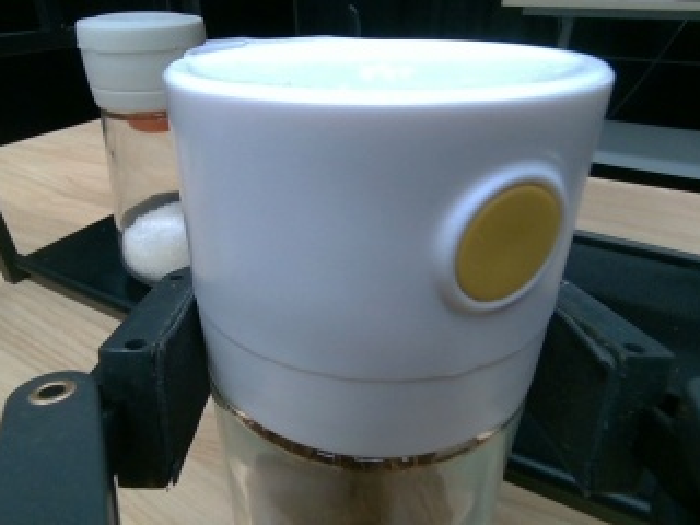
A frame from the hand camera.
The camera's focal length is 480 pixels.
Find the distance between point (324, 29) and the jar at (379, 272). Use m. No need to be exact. 1.52 m
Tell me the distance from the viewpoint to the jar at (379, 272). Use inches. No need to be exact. 2 in
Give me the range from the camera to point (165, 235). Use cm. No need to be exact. 24 cm
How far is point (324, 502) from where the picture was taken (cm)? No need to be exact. 7 cm
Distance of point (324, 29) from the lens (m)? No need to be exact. 1.40 m
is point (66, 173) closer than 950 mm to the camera yes
